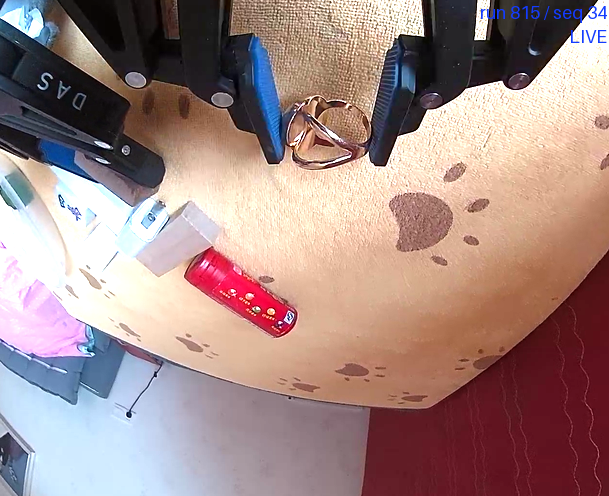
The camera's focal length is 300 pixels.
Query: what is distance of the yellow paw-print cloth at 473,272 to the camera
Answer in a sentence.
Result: Looking through the camera, the yellow paw-print cloth at 473,272 is about 175 millimeters away.
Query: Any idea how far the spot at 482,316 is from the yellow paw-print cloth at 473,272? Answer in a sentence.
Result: From the spot at 482,316 to the yellow paw-print cloth at 473,272 it is 63 millimeters.
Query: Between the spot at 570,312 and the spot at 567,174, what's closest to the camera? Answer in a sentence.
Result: The nearer to the camera, of the spot at 570,312 and the spot at 567,174, is the spot at 567,174.
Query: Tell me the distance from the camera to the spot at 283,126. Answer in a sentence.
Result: From where the picture was taken, the spot at 283,126 is about 119 millimeters away.
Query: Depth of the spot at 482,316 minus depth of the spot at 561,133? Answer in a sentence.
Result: Along the viewing axis, the spot at 482,316 lies beyond the spot at 561,133 by 115 millimeters.
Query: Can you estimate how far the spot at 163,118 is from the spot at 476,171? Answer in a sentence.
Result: The vector from the spot at 476,171 to the spot at 163,118 has a length of 167 millimeters.
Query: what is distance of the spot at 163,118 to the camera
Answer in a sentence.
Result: From the lens, the spot at 163,118 is about 140 millimeters away.
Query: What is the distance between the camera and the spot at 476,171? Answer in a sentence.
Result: In this image, the depth of the spot at 476,171 is roughly 125 millimeters.
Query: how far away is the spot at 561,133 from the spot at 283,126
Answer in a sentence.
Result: distance from the spot at 283,126 to the spot at 561,133 is roughly 134 millimeters
